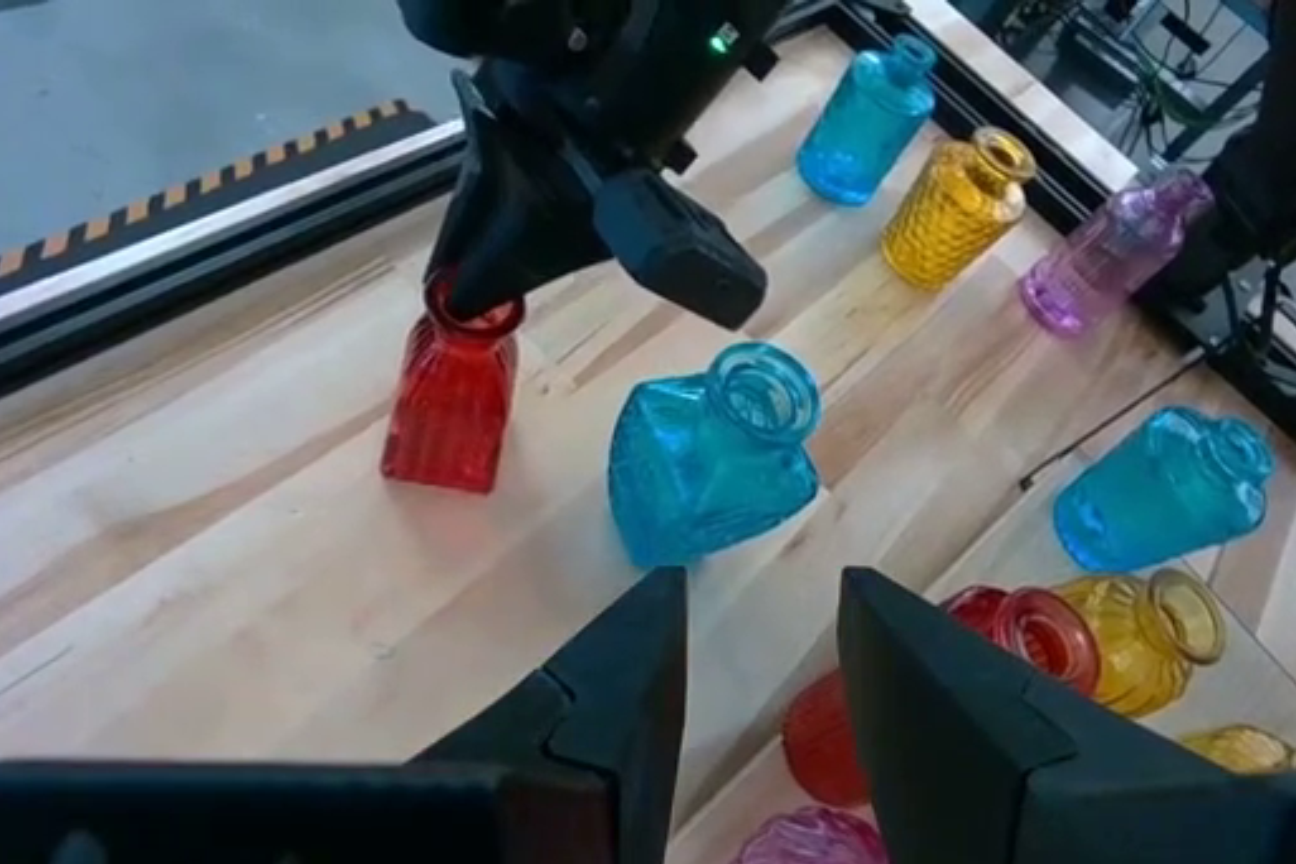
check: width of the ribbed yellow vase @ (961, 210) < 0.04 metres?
No
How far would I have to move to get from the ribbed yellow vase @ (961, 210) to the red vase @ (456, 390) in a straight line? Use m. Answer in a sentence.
The Euclidean distance from the ribbed yellow vase @ (961, 210) to the red vase @ (456, 390) measures 0.36 metres.
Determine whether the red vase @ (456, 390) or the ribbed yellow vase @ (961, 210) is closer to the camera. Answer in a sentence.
In the depth comparison of the red vase @ (456, 390) and the ribbed yellow vase @ (961, 210), the closer one is the red vase.
